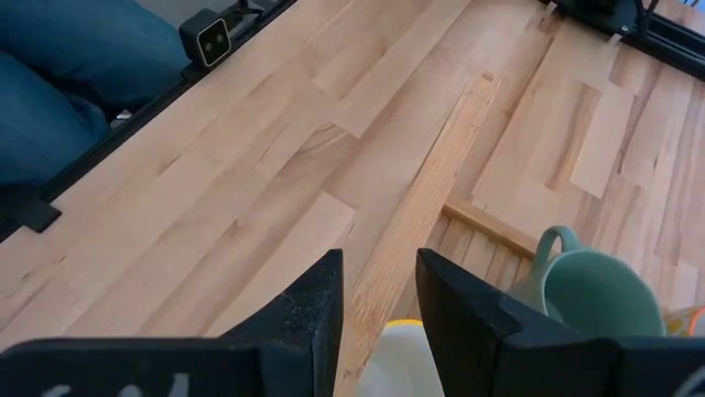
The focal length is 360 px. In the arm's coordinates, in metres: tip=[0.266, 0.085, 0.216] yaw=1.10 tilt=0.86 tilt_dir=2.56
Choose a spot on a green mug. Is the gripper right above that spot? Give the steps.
Green mug: pixel (581, 287)
Going straight down, the gripper lands at: (353, 306)
Gap right in the picture ≈ 0.208 m
Gap up in the picture ≈ 0.042 m
Picture right, in the arm's axes = (cos(yaw), sin(yaw)) = (cos(1.10), sin(1.10)) = (0.454, 0.891)
Picture up, in the arm's axes = (-sin(yaw), cos(yaw)) = (-0.891, 0.454)
Move = gap right × picture right + gap up × picture up = 0.208 × (0.454, 0.891) + 0.042 × (-0.891, 0.454) = (0.057, 0.204) m
Goal = tip + move = (0.266, 0.085) + (0.057, 0.204) = (0.323, 0.289) m
Distance to move = √(0.057² + 0.204²) = 0.212 m
Lined up (within 0.02 m)? 0.212 ≥ 0.02, so no
